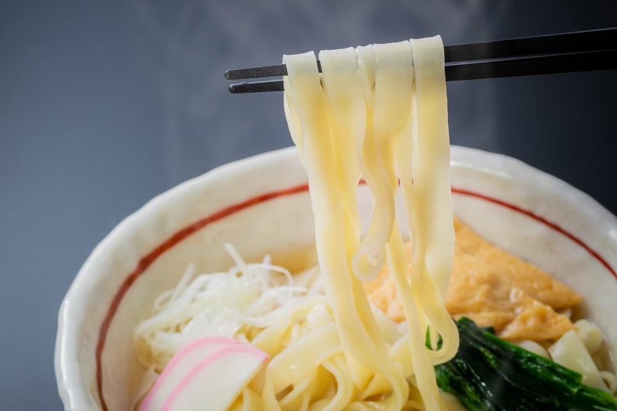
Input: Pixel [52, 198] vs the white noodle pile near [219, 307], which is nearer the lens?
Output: white noodle pile near [219, 307]
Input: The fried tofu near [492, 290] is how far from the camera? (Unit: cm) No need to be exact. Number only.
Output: 33
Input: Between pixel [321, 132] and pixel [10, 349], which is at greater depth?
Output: pixel [10, 349]
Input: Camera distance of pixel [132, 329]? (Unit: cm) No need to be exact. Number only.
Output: 33
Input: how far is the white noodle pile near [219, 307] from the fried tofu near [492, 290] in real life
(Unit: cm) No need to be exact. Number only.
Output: 10
